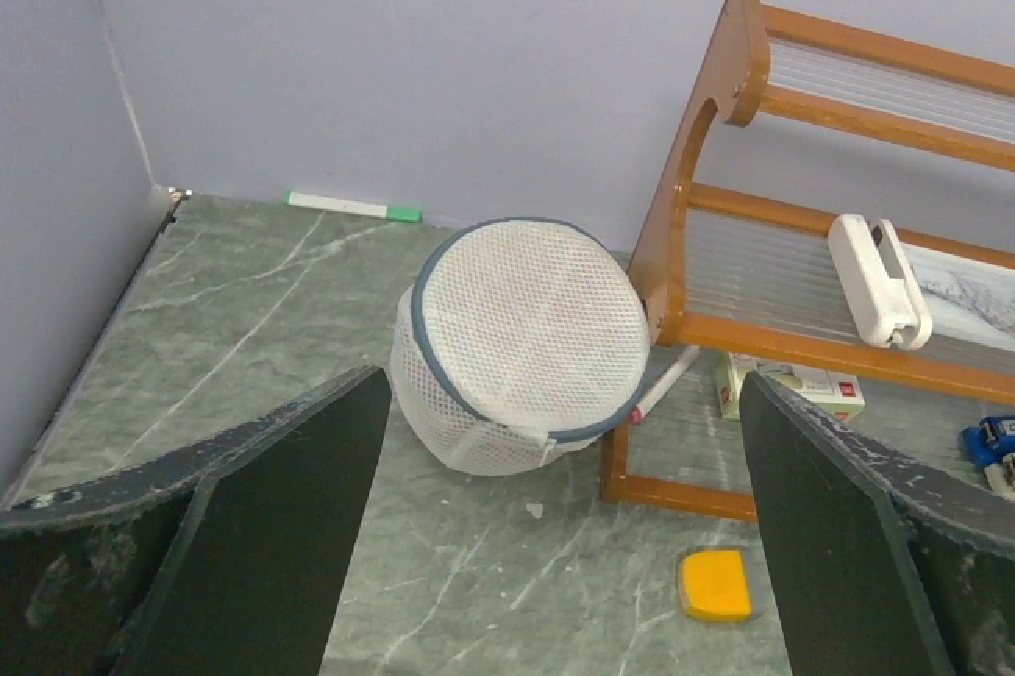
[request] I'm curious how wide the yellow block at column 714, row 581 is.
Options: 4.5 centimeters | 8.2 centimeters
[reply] 4.5 centimeters
